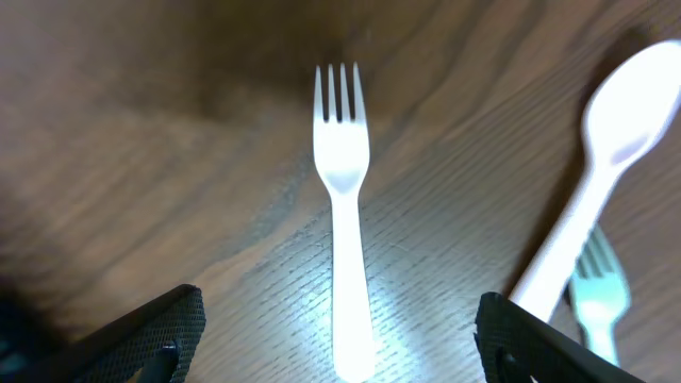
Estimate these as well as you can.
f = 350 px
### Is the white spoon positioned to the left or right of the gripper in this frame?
right

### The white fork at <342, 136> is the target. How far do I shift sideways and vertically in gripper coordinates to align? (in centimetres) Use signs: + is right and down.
(0.2, -2.8)

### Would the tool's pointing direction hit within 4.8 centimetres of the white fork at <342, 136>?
yes

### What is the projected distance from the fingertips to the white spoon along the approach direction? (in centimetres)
8.1

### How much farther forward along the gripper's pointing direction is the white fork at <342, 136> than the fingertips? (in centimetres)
8.0

